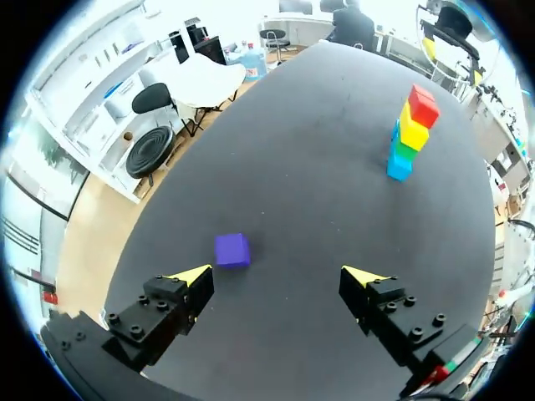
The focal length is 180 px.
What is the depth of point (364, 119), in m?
0.273
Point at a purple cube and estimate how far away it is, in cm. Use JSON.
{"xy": [231, 250], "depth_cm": 17.5}
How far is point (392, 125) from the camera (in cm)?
26.4
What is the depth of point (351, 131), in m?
0.262
